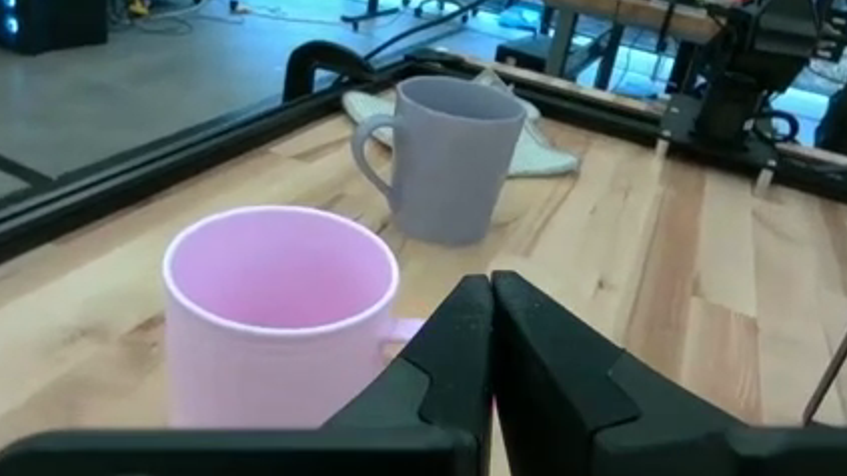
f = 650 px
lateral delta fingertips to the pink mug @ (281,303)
left by 7.5 centimetres
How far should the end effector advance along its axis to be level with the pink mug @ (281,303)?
15.3 centimetres
